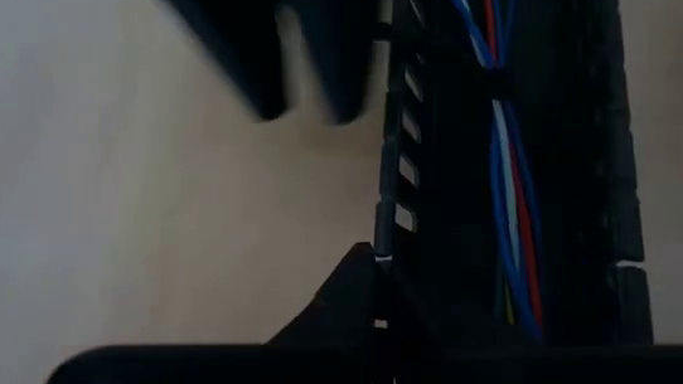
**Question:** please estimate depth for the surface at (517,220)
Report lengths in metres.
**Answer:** Close to 0.115 metres.

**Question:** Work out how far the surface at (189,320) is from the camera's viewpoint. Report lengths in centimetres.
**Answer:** Depth: 14.5 centimetres.

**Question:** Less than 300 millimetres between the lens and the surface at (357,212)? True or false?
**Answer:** True.

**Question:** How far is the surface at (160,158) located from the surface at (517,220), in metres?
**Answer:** About 0.135 metres, straight-line.

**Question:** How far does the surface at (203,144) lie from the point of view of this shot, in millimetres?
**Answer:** Its depth is about 163 millimetres.

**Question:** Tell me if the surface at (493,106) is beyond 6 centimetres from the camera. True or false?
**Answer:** True.

